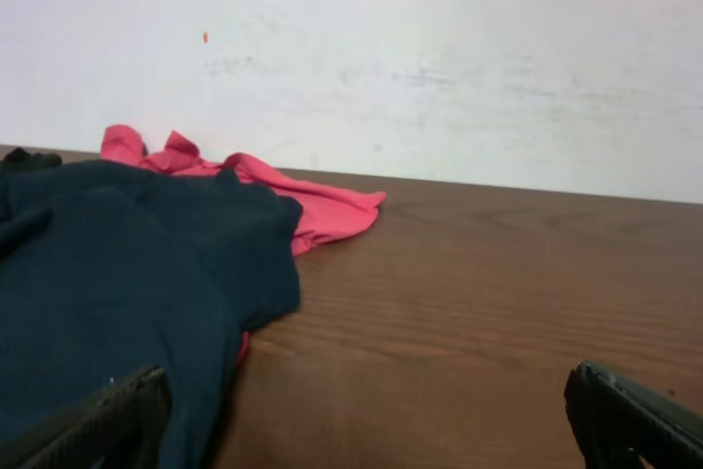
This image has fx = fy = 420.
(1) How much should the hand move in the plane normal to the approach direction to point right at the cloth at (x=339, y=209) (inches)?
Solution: Left: 1.5 inches and down: 4.8 inches
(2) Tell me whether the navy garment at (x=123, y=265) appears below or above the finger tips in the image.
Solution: Above
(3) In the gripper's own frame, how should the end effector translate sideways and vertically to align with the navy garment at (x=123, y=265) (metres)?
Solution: Left: 0.169 metres and down: 0.072 metres
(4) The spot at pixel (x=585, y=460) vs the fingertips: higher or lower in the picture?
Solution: Lower
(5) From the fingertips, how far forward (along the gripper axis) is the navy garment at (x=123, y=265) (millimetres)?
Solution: Roughly 177 millimetres
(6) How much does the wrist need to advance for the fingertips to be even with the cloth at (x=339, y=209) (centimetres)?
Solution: Roughly 39.8 centimetres
